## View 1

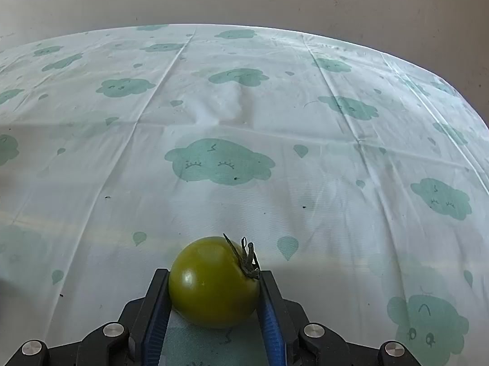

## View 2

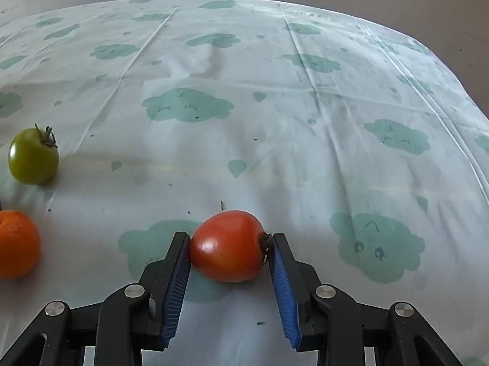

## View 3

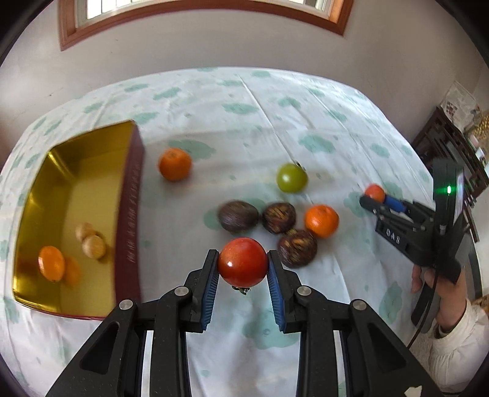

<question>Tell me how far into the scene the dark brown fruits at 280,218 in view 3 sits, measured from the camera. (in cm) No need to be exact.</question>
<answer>18</answer>
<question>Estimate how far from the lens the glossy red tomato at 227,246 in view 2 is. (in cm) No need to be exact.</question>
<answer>10</answer>
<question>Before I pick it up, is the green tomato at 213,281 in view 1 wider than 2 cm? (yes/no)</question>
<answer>Yes.</answer>
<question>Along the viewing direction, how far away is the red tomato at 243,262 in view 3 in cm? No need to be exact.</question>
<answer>10</answer>
